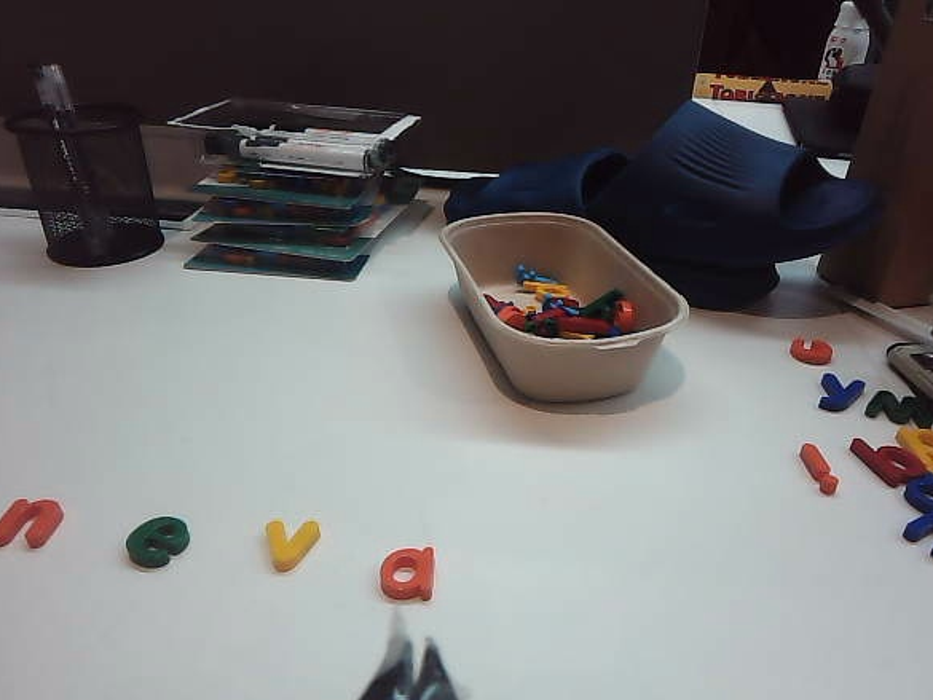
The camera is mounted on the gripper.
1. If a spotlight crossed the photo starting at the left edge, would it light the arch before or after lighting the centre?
before
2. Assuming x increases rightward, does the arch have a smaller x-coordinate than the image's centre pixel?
yes
